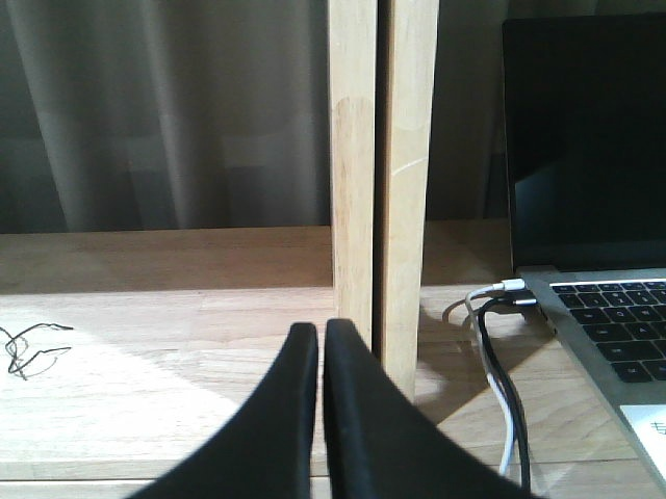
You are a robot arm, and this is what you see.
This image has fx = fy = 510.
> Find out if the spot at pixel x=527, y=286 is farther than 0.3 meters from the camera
Yes
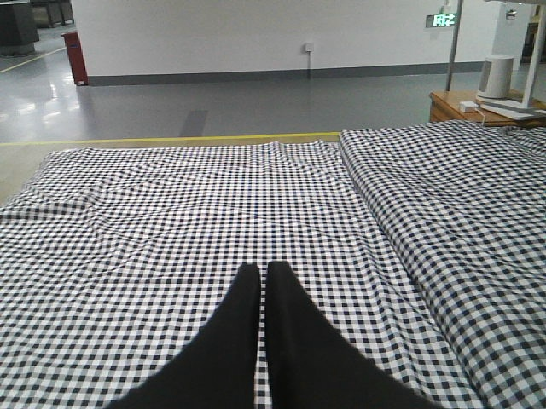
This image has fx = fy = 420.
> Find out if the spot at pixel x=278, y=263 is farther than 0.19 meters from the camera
No
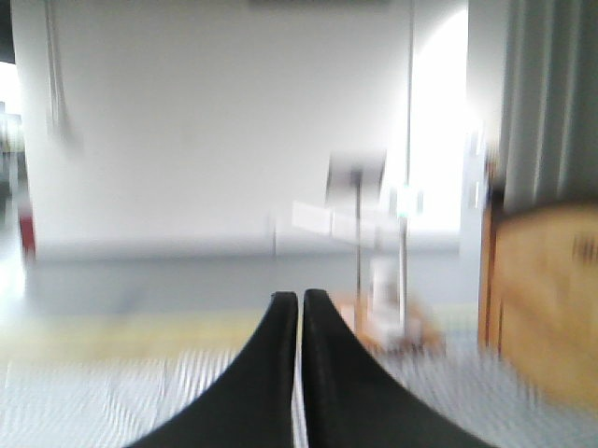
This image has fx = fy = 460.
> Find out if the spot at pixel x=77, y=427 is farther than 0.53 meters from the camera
Yes
